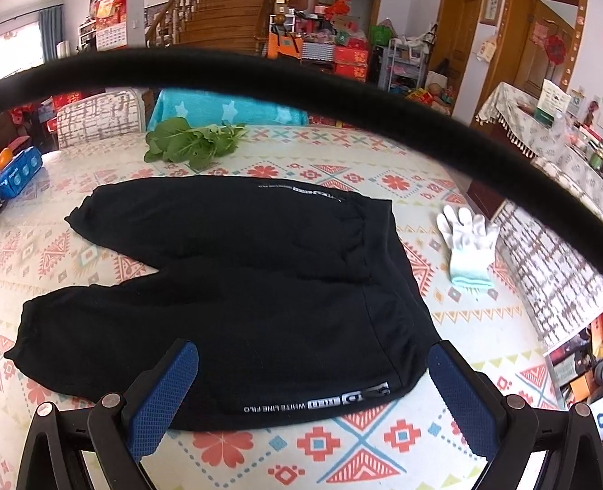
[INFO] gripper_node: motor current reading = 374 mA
Prompt: how far is it the spot at <355, 36> to the white glove near <467, 243>
Response: Approximately 108.4 inches.

Prompt: 11 inches: is the white glove near <467, 243> farther than that from the camera? Yes or no?
Response: yes

Prompt: I want the one farther from the camera, the spot at <396, 336> or the spot at <360, 269>.
Response: The spot at <360, 269> is further.

Prompt: depth from camera for the spot at <354, 289>
Response: Depth: 11.5 inches.

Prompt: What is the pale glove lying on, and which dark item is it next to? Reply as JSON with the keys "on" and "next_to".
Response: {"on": "patterned tablecloth", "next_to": "black garment"}

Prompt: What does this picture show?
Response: A black garment is spread on a table with a patterned cloth, with green leaves and a glove nearby and a gripper's two jaws at the bottom of the view.

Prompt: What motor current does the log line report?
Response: 374 mA

